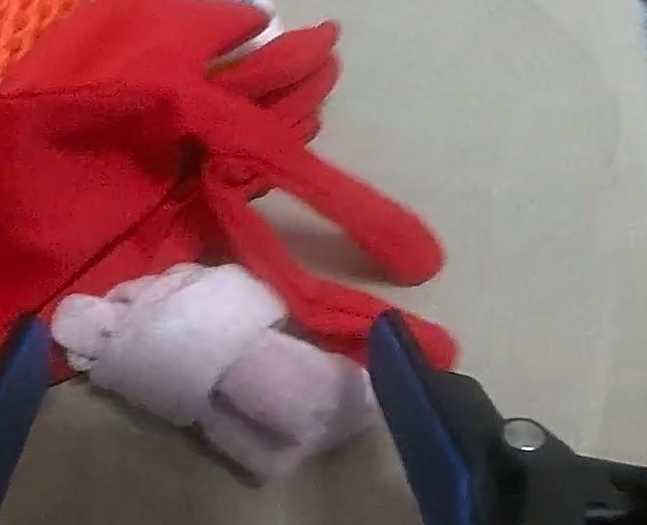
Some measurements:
Estimate the distance between the camera and the red cloth located at <112, 166>.
Around 5.1 inches
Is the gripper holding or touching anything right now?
A pale pink bundle lies between its jaws, though it isn't clear that they are gripping it.
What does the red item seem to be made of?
Soft, stretchy fabric
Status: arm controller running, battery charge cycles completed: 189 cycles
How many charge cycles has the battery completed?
The battery has completed 189 cycles.
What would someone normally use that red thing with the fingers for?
It is normally worn on a hand to cover it or keep it warm.
